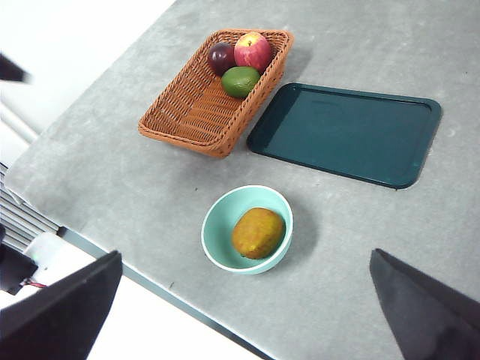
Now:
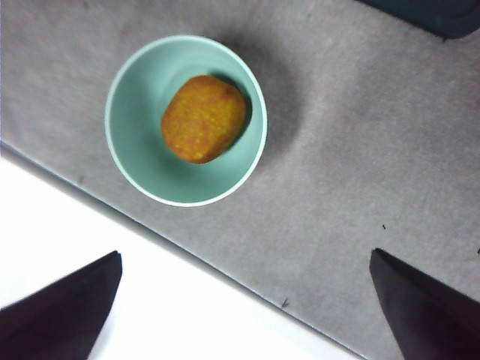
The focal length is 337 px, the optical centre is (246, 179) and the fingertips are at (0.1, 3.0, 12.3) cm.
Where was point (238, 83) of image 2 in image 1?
[278, 213]
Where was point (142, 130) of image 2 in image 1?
[219, 240]
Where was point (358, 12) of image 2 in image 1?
[344, 181]
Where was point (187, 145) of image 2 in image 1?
[246, 240]
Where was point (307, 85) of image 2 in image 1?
[319, 217]
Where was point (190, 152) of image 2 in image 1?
[247, 245]
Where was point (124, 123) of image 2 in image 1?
[211, 233]
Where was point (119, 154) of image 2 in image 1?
[206, 246]
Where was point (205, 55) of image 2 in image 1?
[260, 198]
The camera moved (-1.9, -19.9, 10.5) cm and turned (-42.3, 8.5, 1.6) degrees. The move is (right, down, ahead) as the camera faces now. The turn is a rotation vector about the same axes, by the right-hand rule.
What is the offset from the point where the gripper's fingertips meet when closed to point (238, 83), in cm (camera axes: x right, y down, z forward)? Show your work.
In image 1: (278, 213)
Lens distortion: small
Corrected for the turn = (278, 213) rotated by (42.3, -8.5, -1.6) degrees = (224, -71)
Disparity in y = -71 − 83 = -154 px
Pixels from centre = -71 − 179 = -250 px
Depth = (focal length × move down − pixels from centre × move ahead) / disparity = (337 × (-19.9) − (-250) × 10.5) / (-154) = (-6706.3 − (-2625)) / (-154) = -4081.3 / (-154) = 26.5 cm
Right of the camera = (x − centre x) × depth / focal length = (238 − 246) × 26.5 / 337 = -0.6 cm
Down from the camera = (y − centre y) × depth / focal length = (83 − 179) × 26.5 / 337 = -7.5 cm
From the fingertips = (right, down, depth) − fingertips = (-0.6, -7.5, 26.5) − (0.1, 3.0, 12.3) = (-0.7, -10.5, 14.2) cm
If I closed now, would that point be between the fingertips? no
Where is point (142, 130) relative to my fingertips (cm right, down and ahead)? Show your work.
In image 1: (219, 240)
Lens distortion: small
Corrected for the turn = (219, 240) rotated by (42.3, -8.5, -1.6) degrees = (154, -33)
Disparity in y = -33 − 130 = -163 px
Pixels from centre = -33 − 179 = -212 px
Depth = (focal length × move down − pixels from centre × move ahead) / disparity = (337 × (-19.9) − (-212) × 10.5) / (-163) = (-6706.3 − (-2226)) / (-163) = -4480.3 / (-163) = 27.5 cm
Right of the camera = (x − centre x) × depth / focal length = (142 − 246) × 27.5 / 337 = -8.5 cm
Down from the camera = (y − centre y) × depth / focal length = (130 − 179) × 27.5 / 337 = -4.0 cm
From the fingertips = (right, down, depth) − fingertips = (-8.5, -4.0, 27.5) − (0.1, 3.0, 12.3) = (-8.6, -7.0, 15.2) cm
If I closed now, would that point be between the fingertips? no
